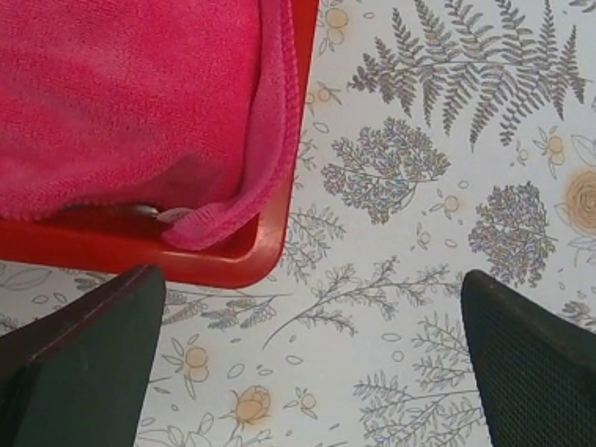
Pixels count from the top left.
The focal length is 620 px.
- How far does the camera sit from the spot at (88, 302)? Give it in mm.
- 119 mm
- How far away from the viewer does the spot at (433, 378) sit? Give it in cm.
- 34.6 cm
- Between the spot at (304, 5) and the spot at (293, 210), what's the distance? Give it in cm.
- 11.4 cm
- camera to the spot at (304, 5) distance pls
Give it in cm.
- 24.5 cm
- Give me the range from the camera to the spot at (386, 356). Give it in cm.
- 33.9 cm
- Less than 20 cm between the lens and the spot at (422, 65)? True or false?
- False
